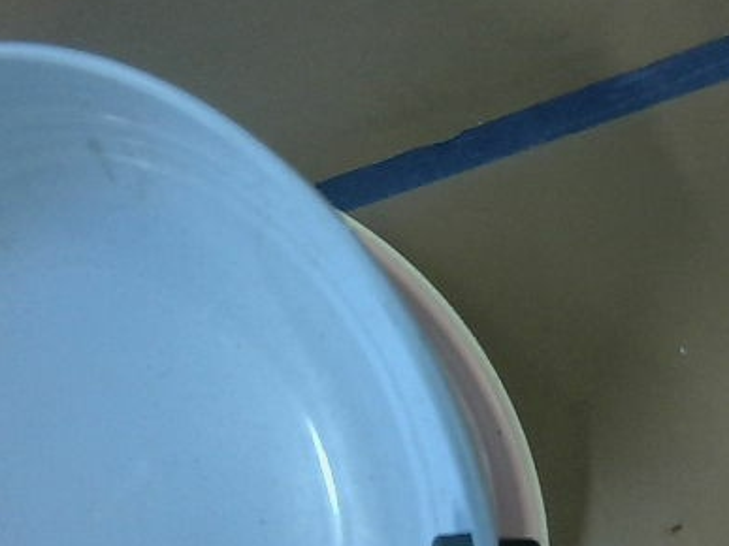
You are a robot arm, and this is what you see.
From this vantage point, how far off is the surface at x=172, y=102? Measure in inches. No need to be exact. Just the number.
9
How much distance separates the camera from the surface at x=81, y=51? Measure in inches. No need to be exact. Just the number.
10
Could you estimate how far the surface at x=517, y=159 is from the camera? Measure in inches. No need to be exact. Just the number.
9
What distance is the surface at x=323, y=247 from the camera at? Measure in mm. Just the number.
206
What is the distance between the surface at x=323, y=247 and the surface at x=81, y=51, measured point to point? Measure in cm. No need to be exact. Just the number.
10
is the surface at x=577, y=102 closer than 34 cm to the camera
yep
